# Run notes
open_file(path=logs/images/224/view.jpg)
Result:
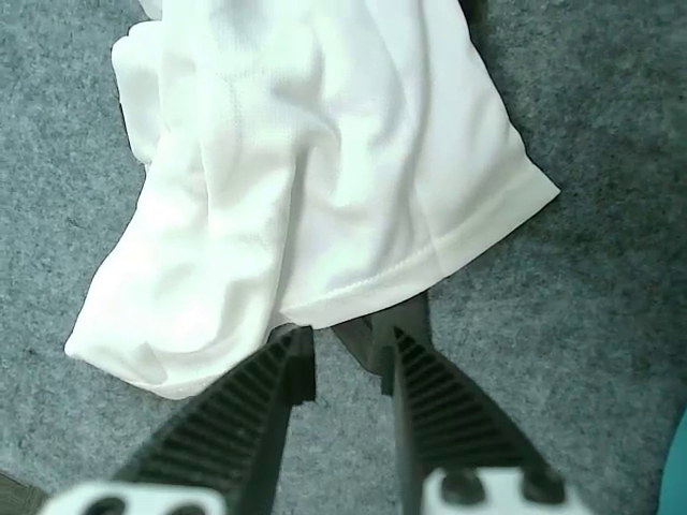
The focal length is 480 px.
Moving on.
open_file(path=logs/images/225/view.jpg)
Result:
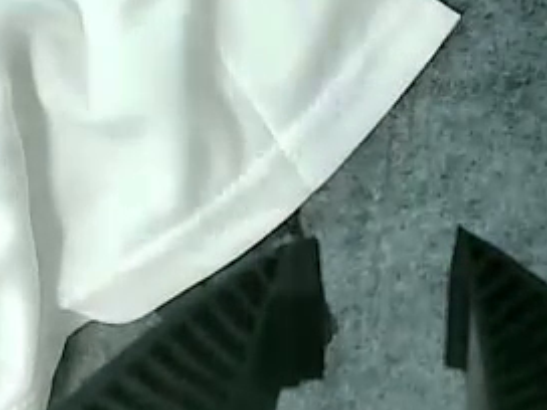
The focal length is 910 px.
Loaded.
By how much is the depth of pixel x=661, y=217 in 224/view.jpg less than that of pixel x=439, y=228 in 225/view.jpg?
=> 43 mm
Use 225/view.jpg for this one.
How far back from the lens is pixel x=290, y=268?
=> about 127 mm
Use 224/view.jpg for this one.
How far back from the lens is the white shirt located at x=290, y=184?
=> about 199 mm
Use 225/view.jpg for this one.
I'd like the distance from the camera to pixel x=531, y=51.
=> about 249 mm
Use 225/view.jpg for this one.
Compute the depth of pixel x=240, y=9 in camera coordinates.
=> about 241 mm
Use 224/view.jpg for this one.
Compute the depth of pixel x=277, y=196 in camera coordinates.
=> about 200 mm
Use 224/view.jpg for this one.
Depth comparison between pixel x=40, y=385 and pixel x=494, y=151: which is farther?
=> pixel x=40, y=385
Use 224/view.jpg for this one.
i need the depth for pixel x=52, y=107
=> about 266 mm
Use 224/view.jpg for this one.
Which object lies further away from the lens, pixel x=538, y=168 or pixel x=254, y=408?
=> pixel x=538, y=168
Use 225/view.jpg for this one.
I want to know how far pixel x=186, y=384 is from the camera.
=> about 104 mm
